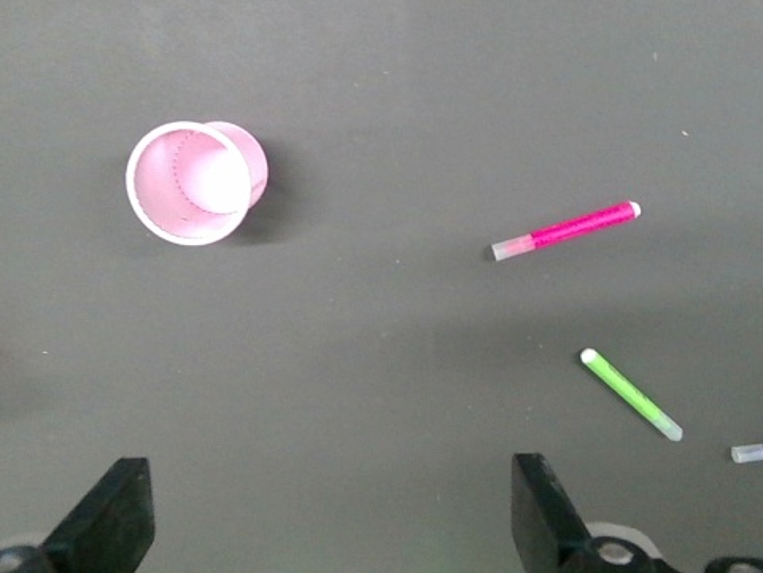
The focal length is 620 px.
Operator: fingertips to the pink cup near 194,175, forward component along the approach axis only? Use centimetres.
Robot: Looks like 38.1 centimetres.
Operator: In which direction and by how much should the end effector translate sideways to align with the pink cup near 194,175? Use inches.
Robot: It comes to 5.7 inches left.
